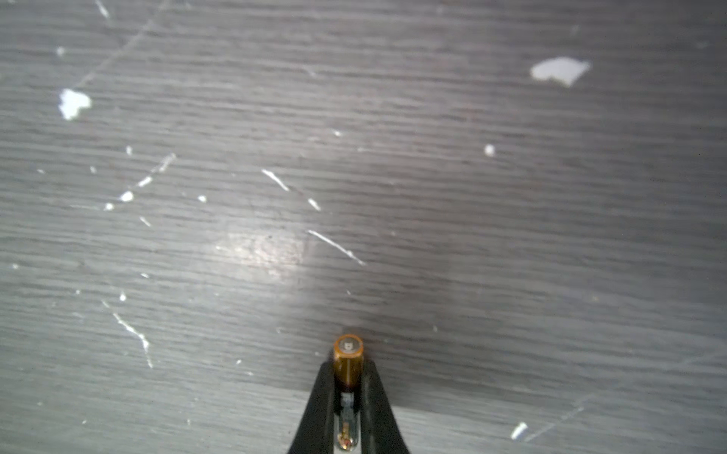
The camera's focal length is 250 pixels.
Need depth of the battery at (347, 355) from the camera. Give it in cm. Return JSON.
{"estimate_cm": 8.4}
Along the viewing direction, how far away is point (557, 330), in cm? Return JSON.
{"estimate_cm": 8.3}
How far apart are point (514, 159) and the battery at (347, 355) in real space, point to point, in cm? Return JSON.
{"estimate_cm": 7.4}
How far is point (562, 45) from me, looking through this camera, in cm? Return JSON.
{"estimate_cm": 6.2}
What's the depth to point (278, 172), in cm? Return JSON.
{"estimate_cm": 7.7}
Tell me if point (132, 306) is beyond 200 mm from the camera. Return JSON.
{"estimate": false}
